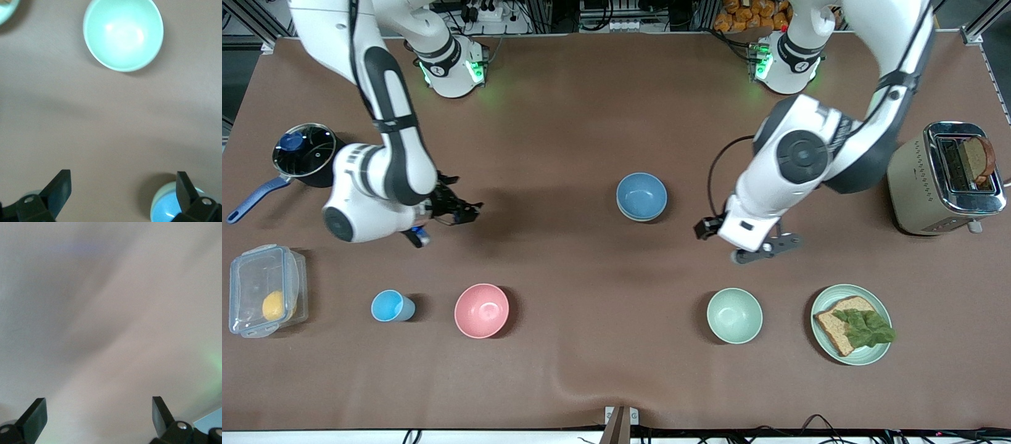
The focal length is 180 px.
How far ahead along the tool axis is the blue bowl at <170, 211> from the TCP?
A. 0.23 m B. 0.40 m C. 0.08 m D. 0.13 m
A
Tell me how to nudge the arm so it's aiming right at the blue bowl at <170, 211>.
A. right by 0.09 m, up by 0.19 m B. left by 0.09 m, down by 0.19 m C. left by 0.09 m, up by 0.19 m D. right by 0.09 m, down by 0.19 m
D
